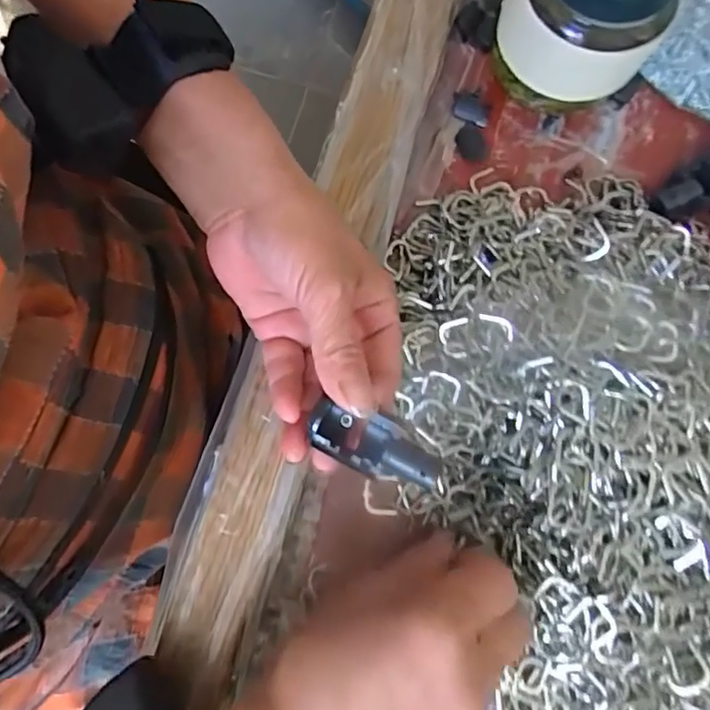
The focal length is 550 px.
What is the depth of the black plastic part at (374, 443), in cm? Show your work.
Endpoints: (307, 425), (441, 467)
True size ≈ 5.5 cm
Size in the image = √((441 - 307)² + (467 - 425)²) = 140 px
Depth = focal length · true size / size in the image = 550 · 5.5 / 140 = 21.6 cm
